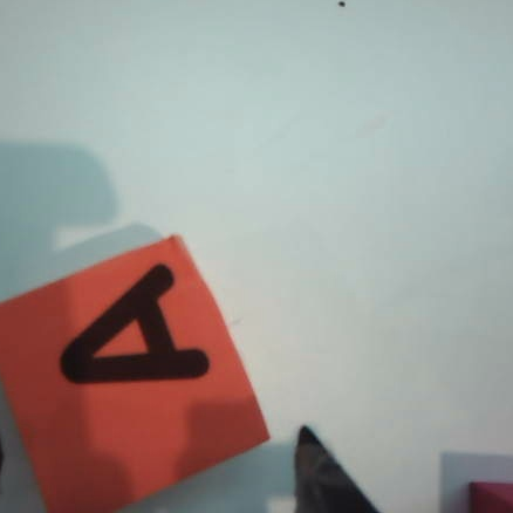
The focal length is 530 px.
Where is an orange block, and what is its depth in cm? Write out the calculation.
Position in the image: (129, 389)
Edges: (79, 271), (165, 485)
Size in the image = √((165 − 79)² + (485 − 271)²) = 231 px
Actual size ≈ 4.8 cm
Depth = focal length × actual size ÷ size in the image = 530 × 4.8 ÷ 231 = 11.0 cm
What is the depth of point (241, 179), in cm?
17.4
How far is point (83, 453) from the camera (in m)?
0.11
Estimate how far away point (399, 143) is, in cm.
17.8
